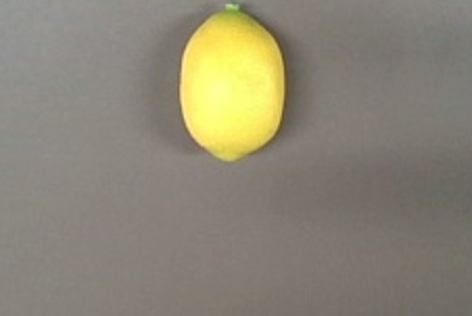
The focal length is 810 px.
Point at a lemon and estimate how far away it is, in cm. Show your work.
Location: (230, 84)
Opposite edges: (232, 5), (232, 160)
Span in the image = 160 - 5 = 155 px
Real span: about 9.2 cm
Depth = focal length * real span / span in the image = 810 * 9.2 / 155 = 48.1 cm
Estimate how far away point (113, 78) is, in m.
0.52
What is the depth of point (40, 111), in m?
0.52
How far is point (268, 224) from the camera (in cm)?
53.4
